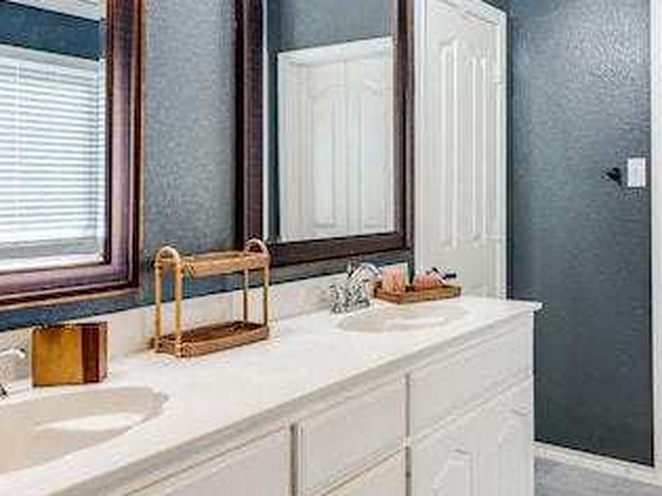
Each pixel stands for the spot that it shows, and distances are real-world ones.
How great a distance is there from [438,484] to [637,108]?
1.83 meters

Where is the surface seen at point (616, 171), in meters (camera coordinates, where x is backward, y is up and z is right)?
(-2.74, 0.32, 1.22)

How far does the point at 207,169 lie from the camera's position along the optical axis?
1817 mm

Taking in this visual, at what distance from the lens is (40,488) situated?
3.14 ft

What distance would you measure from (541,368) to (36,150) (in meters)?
2.32

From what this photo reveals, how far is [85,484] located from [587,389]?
244 cm

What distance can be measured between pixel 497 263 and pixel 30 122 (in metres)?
2.02

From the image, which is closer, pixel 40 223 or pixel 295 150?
pixel 40 223

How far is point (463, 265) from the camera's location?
277 centimetres

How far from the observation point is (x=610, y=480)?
2819 mm

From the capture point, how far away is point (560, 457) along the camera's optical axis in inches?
120

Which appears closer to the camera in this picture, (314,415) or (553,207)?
(314,415)

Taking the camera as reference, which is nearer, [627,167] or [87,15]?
[87,15]

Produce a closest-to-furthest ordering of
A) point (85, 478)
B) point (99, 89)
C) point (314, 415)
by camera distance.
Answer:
point (85, 478) < point (314, 415) < point (99, 89)

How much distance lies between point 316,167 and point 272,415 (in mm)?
1023

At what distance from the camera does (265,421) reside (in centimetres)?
124

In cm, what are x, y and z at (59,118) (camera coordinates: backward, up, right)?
(-153, 27, -55)

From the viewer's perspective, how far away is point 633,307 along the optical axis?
276cm

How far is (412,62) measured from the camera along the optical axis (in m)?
2.43

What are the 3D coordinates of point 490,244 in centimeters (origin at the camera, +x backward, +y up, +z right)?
(-295, 1, 70)

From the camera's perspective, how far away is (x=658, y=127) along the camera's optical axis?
2602 mm

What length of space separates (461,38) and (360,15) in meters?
0.64

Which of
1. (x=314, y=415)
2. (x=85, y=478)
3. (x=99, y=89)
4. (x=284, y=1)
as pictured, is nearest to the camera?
(x=85, y=478)
